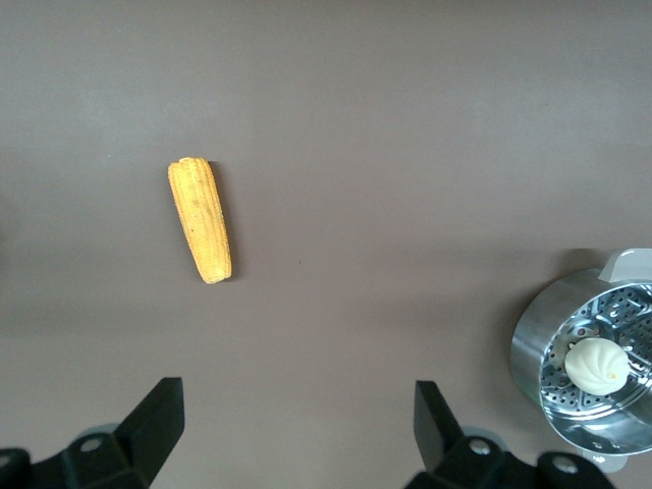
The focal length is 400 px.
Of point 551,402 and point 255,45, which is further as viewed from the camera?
point 551,402

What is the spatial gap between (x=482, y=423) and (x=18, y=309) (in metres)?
0.679

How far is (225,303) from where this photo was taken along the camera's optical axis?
0.538 m

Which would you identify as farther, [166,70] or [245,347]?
[245,347]

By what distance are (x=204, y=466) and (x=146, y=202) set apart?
399mm

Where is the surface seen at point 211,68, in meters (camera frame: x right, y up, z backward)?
(-0.143, 0.217, -0.479)

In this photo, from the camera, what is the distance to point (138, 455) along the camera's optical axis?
4.51 inches

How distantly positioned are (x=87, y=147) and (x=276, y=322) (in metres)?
0.331

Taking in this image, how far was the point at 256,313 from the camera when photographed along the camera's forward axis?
54.2 cm

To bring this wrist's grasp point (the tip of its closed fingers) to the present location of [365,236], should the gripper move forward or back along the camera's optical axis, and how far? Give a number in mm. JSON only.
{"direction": "forward", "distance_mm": 363}

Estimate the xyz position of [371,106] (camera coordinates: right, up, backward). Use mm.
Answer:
(54, 175, -494)

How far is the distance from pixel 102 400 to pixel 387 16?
645 mm

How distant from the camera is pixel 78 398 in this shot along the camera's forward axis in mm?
559

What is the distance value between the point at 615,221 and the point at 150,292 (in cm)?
64.2

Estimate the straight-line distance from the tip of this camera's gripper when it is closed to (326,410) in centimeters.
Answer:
45.0

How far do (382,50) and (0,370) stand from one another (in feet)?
2.203

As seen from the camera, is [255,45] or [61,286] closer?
[255,45]

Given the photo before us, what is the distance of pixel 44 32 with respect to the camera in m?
0.465

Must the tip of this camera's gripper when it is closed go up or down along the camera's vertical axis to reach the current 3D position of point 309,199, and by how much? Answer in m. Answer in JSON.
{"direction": "up", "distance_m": 0.121}

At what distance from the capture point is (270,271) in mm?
531

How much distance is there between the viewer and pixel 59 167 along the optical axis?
49.5cm

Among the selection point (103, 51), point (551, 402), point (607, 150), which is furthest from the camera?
point (551, 402)

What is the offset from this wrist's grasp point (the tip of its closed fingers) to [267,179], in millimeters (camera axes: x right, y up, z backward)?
(-68, 145, -343)

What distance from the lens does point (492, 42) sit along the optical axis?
1.590 ft

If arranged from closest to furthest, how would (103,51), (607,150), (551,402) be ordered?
(103,51) → (607,150) → (551,402)

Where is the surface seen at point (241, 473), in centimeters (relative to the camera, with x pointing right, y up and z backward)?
(-13.1, -34.4, -59.2)

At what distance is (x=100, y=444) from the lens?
10.6 cm
